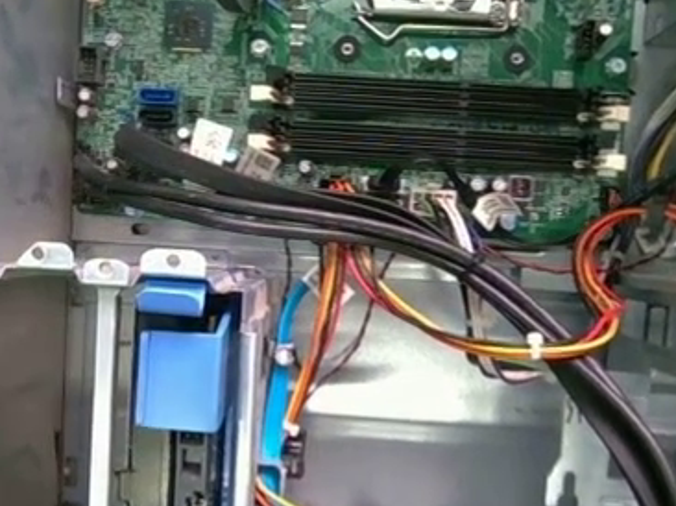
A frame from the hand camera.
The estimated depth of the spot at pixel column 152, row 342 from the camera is 0.192 metres.
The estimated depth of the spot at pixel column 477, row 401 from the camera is 0.354 metres.
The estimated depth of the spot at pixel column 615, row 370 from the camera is 0.326 metres.
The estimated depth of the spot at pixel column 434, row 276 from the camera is 0.354 metres.
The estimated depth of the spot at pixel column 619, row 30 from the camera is 0.337 metres.
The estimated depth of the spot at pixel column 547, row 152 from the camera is 0.333 metres.
